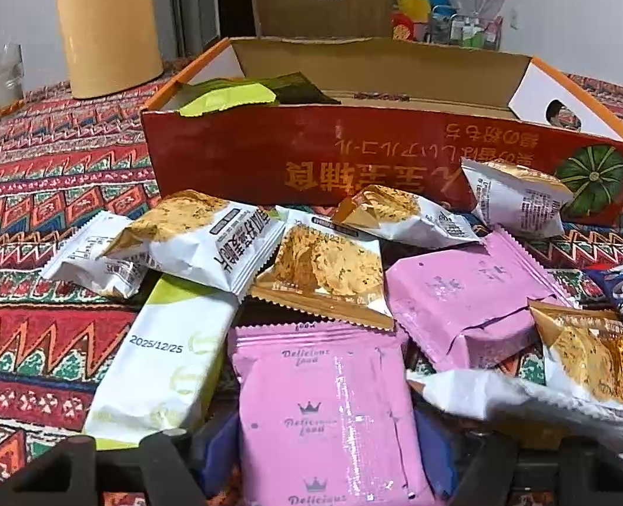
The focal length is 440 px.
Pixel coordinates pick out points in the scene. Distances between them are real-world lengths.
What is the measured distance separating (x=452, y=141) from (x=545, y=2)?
162.6 centimetres

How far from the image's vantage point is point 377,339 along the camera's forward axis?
0.161 meters

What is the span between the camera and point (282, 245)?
206 millimetres

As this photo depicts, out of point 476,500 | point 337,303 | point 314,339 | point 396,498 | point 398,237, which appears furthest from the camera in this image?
point 398,237

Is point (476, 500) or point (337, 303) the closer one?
point (476, 500)

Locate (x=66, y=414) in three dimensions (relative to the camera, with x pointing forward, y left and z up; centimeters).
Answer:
(16.3, 11.0, -6.7)

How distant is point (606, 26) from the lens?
0.969 meters

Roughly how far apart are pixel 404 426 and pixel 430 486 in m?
0.022

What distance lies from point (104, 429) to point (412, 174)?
0.214m

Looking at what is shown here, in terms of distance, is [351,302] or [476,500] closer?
[476,500]

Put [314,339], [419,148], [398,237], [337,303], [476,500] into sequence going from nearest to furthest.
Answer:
[476,500], [314,339], [337,303], [398,237], [419,148]

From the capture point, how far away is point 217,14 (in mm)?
4209

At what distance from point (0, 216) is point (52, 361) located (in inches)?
7.68

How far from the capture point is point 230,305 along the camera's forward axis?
0.180 meters

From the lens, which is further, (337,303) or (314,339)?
(337,303)

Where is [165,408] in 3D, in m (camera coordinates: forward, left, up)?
(0.143, 0.052, -0.054)

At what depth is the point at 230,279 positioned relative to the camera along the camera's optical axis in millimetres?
178

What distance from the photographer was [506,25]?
1692mm

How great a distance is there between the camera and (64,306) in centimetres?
21.6

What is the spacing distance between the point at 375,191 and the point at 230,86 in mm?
117

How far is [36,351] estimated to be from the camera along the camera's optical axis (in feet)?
0.626

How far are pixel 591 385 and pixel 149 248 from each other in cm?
19.3

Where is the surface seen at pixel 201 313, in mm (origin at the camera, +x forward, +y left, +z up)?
(178, 46, -24)
